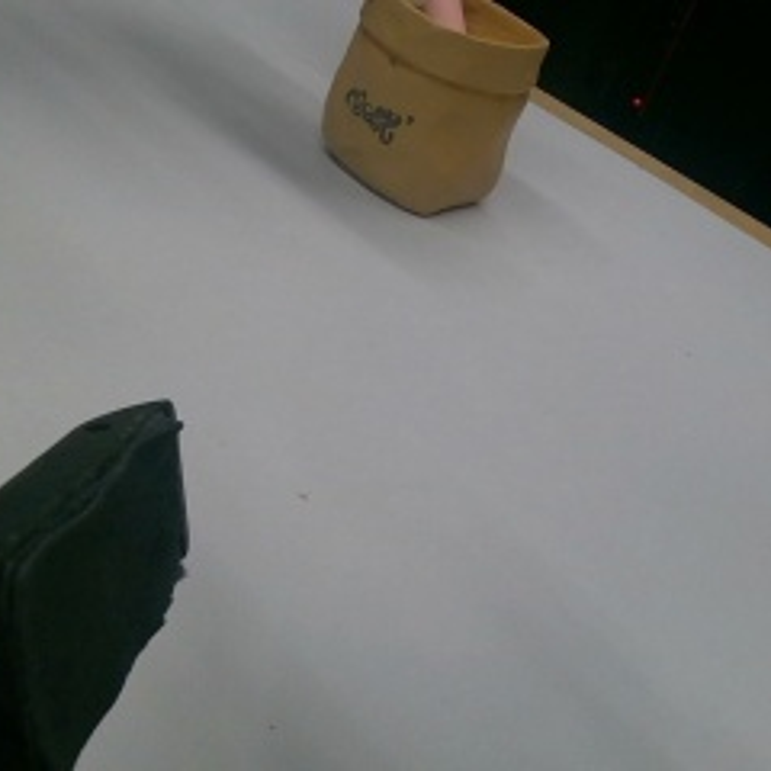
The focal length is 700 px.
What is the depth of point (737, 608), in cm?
19.3
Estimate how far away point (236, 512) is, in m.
0.169
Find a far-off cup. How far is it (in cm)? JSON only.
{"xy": [435, 101], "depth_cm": 27.7}
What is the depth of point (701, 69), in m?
1.670
